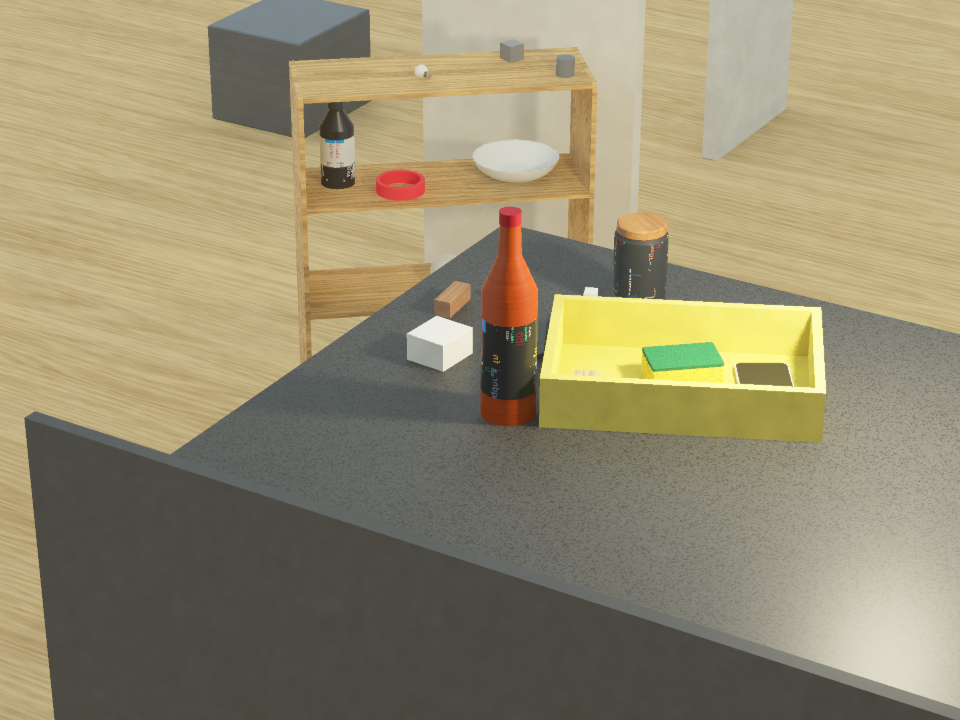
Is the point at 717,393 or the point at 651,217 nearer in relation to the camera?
the point at 717,393

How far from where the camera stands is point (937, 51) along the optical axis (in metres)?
6.956

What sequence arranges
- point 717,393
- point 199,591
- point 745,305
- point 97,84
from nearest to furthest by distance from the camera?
point 199,591, point 717,393, point 745,305, point 97,84

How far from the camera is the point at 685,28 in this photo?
23.409 ft

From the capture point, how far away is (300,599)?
2.648 meters

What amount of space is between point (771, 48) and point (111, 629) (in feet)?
12.723

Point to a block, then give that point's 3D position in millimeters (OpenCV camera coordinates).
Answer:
(452, 299), at (-41, -90, 3401)

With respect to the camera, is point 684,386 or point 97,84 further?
point 97,84

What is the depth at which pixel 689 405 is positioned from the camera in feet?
10.070

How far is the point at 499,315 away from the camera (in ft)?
9.965

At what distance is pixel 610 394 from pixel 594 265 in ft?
1.743

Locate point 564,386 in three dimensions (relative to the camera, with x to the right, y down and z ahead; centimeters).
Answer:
(11.3, 3.6, 307.6)

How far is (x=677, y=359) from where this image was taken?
10.476ft

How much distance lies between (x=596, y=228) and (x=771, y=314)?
1.514 metres

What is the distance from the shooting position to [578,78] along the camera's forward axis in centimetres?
423.2

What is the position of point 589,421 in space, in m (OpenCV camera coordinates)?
(0.148, 0.083, 3.097)

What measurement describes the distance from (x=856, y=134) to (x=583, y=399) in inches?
136.26

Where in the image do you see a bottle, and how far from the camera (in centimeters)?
(509, 330), 304.5 centimeters

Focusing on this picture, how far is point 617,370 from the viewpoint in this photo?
127.97 inches
